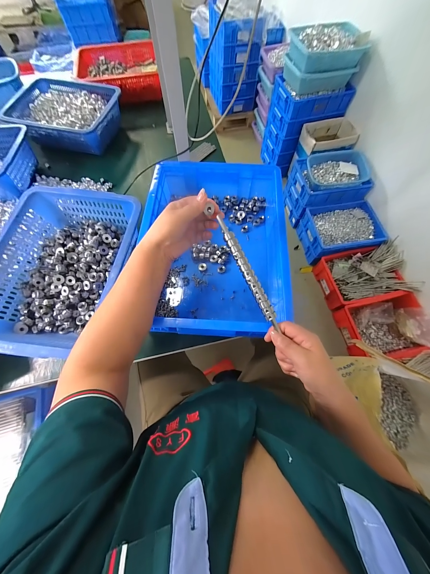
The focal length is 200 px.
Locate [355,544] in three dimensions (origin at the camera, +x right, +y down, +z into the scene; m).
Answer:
(0.097, 0.177, 0.141)

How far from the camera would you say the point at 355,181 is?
50.66 inches

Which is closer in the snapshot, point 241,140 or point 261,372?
point 261,372

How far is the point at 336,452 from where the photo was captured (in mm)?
226

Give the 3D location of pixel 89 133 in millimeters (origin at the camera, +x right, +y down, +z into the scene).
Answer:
(-372, -454, 607)

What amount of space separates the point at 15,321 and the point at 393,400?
4.022 ft

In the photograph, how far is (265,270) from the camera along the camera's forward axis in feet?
1.70

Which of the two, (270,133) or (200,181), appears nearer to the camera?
(200,181)

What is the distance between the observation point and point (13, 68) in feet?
2.36

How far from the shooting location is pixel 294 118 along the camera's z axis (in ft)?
4.35

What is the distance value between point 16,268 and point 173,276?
0.34 meters

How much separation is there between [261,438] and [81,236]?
1.810 ft

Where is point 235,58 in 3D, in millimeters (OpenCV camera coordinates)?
(151, -1693, 1514)

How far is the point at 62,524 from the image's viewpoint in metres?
0.14

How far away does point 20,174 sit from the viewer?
581mm

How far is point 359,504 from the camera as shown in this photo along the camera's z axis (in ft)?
0.52

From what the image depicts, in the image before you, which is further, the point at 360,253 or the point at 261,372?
the point at 360,253

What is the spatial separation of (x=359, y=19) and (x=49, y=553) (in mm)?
2609

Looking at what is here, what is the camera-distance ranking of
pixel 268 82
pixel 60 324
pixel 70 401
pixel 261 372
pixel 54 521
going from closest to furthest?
pixel 54 521 < pixel 70 401 < pixel 60 324 < pixel 261 372 < pixel 268 82

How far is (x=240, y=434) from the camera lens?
0.709 ft

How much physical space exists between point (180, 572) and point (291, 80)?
1878mm

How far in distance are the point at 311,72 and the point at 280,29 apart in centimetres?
117.6

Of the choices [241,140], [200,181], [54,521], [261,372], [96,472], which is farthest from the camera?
[241,140]
